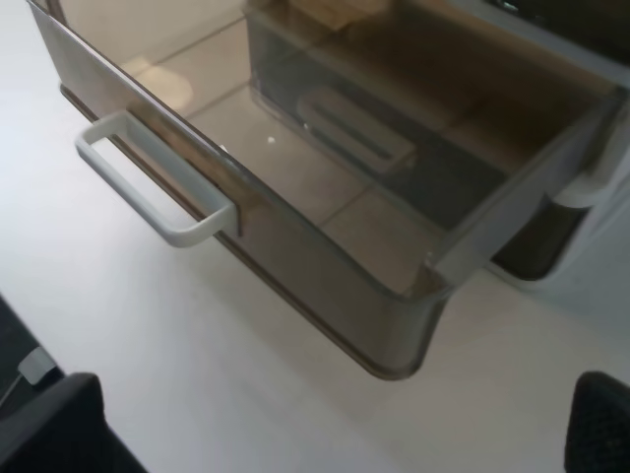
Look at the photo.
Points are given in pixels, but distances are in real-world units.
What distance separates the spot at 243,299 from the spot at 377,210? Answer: 4.6 inches
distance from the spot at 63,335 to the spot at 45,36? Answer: 7.5 inches
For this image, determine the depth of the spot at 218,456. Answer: 14.1 inches
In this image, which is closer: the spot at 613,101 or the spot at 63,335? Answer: the spot at 613,101
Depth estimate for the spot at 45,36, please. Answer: 14.5 inches
